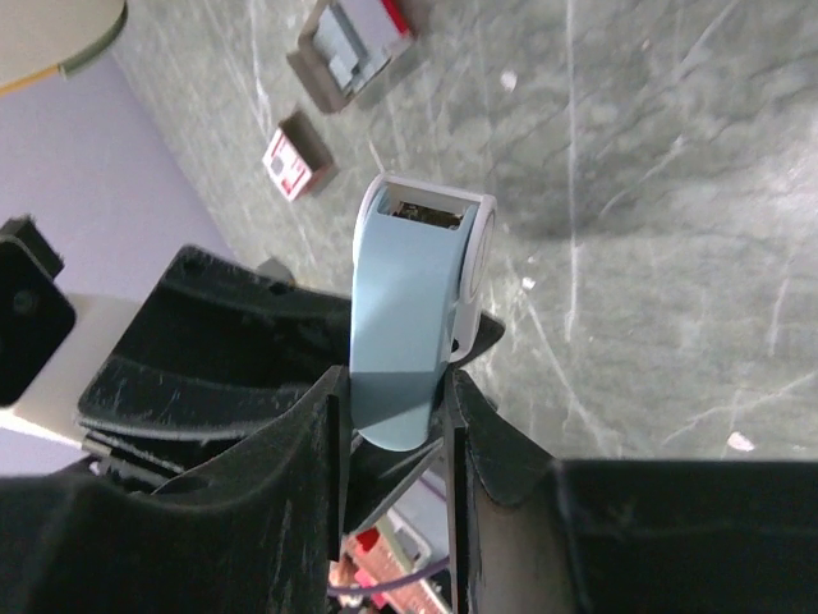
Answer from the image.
Query: Sanity check: how long is the blue stapler at 423,230 really? In cm, please. Answer in JSON.
Result: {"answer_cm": 6.8}
Query: Camera-to-blue stapler at 423,230 range? In cm, please. Answer in JSON.
Result: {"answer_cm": 11.7}
